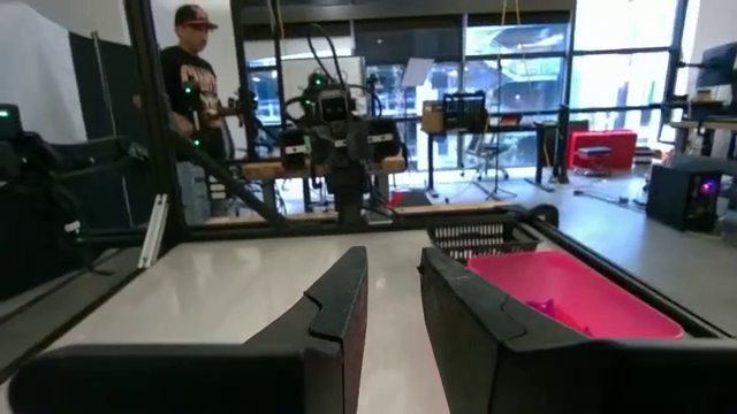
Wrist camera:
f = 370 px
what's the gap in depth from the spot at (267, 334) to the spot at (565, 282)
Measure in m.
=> 0.38
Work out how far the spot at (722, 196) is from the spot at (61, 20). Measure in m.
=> 5.27
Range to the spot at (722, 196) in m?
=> 2.97
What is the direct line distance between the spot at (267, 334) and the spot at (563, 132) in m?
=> 5.13
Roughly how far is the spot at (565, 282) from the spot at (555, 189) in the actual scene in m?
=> 4.38
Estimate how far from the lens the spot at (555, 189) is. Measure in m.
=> 4.34
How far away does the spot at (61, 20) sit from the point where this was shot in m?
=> 2.74
